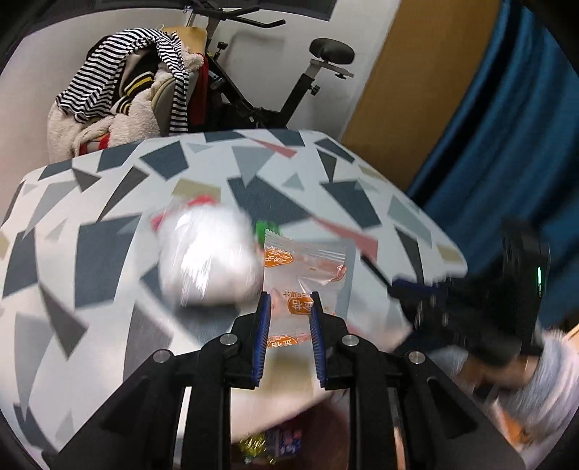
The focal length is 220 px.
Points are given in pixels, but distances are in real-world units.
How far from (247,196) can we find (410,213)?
37.6cm

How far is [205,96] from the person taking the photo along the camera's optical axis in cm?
75.9

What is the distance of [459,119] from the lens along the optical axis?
0.46 meters

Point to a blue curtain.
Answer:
[507,145]

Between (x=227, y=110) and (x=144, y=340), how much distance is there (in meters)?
1.10

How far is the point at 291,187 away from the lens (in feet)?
1.35

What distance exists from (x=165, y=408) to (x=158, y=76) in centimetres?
78.4

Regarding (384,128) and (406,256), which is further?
(384,128)

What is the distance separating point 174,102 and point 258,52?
78.1 cm

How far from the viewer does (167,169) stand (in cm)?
36.7

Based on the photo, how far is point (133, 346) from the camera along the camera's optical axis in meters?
0.17

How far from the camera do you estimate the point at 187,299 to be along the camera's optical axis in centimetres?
18.9

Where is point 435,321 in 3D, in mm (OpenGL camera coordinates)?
(124, -68, -148)

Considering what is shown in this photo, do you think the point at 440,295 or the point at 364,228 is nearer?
the point at 440,295

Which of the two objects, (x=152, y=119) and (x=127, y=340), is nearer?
(x=127, y=340)

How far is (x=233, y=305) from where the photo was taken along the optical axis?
240 mm

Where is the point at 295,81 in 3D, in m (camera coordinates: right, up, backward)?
(0.042, 0.894, -1.017)

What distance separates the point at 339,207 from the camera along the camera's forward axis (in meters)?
0.41
